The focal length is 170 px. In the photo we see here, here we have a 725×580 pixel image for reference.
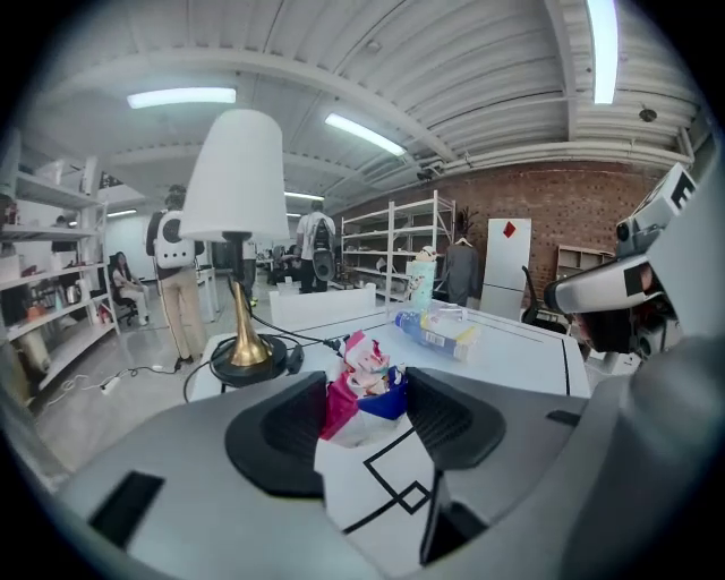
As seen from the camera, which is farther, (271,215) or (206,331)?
(206,331)

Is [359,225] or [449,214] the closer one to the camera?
[449,214]

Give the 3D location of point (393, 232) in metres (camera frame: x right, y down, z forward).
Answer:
(0.561, -1.057, 3.160)

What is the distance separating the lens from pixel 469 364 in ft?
0.91

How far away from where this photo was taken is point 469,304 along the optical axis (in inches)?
103.71

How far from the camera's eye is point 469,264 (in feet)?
7.43

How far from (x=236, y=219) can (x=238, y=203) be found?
0.02m

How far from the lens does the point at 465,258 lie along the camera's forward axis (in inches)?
89.56

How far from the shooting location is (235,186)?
5.92 inches

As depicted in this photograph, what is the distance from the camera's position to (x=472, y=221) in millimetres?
2499

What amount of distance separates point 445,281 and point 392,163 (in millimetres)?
2384

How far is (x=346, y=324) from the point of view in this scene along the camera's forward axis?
0.46 m

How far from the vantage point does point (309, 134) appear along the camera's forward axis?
2.10 metres

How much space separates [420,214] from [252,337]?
145.83 inches

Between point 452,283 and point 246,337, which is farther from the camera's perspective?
point 452,283

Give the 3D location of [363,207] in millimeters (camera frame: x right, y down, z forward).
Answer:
(-38, -2403, 4846)

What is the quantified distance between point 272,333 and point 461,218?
288.1 cm

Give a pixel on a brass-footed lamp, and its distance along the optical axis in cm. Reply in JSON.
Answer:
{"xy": [240, 225], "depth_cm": 16.0}
